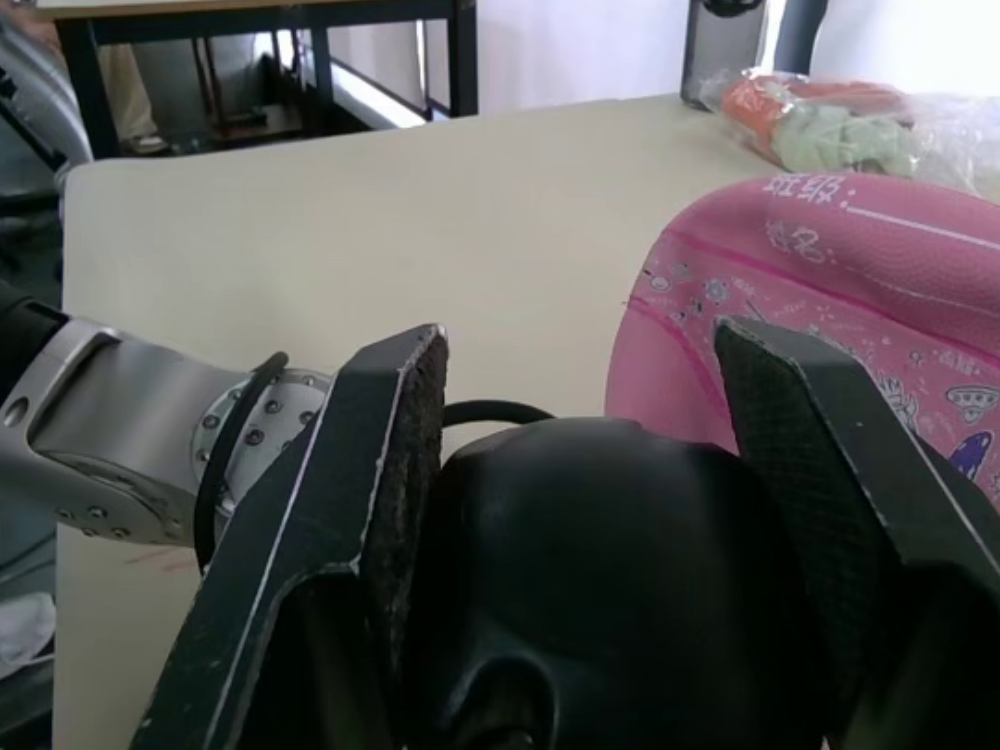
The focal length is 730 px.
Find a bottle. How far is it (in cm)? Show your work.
Pixel: (725, 23)
Edge pixels: (690, 11), (763, 17)
Span in the image = sqrt((763 - 690)^2 + (17 - 11)^2) = 73 px
Actual span: about 8.5 cm
Distance = focal length * actual span / span in the image = 730 * 8.5 / 73 = 85.0 cm
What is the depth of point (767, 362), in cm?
8.1
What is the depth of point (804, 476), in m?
0.071
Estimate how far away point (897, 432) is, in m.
0.065
